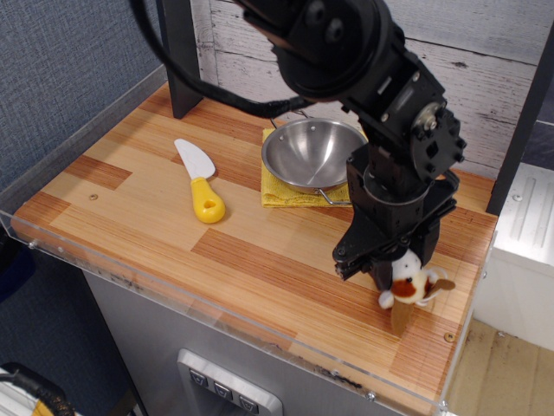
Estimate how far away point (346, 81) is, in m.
0.198
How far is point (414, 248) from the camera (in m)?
0.406
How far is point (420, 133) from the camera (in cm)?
25.7
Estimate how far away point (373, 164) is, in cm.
31.1
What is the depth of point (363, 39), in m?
0.192
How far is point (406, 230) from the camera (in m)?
0.350
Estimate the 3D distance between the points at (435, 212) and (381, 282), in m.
0.063
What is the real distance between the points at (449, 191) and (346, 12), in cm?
21.1
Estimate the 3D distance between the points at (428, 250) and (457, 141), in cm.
11.9
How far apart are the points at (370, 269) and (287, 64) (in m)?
0.195
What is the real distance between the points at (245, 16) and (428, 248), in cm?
25.4
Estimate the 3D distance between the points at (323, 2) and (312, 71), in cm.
3.4
